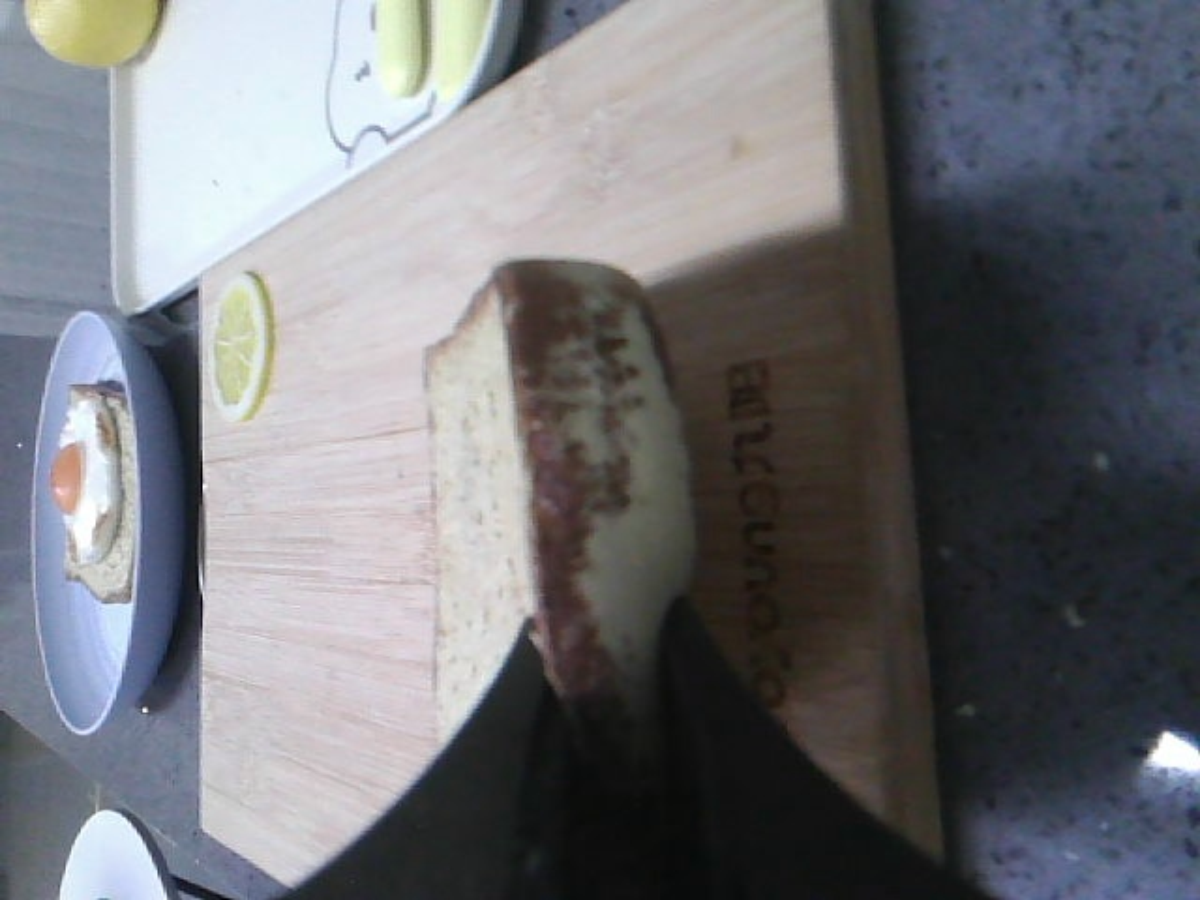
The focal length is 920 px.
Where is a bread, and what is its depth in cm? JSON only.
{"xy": [559, 454], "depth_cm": 9.1}
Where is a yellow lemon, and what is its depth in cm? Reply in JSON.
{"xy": [85, 32], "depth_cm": 48.7}
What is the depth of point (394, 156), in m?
0.285
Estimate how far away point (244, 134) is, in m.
0.412
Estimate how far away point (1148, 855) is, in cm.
14.0
